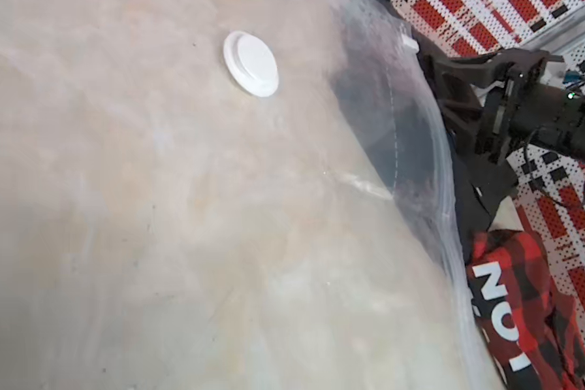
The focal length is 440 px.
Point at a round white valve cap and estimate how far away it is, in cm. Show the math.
Location: (249, 59)
Edges: (234, 31), (269, 95)
Size in pixels = √((269 - 234)² + (95 - 31)²) = 73 px
Actual size ≈ 5.7 cm
Depth = focal length · actual size / size in pixels = 440 · 5.7 / 73 = 34.4 cm
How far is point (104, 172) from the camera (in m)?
0.231
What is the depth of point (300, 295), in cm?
28.8
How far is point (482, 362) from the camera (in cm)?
40.5
